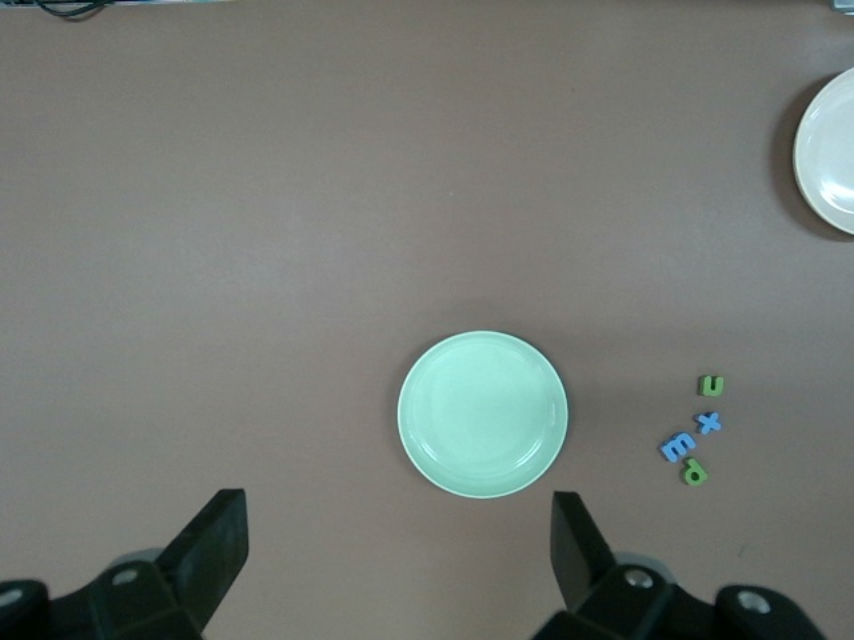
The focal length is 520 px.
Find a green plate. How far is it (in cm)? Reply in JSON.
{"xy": [481, 415], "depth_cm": 62.9}
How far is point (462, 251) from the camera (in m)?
0.62
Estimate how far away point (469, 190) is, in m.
0.62
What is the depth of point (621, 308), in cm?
62.5
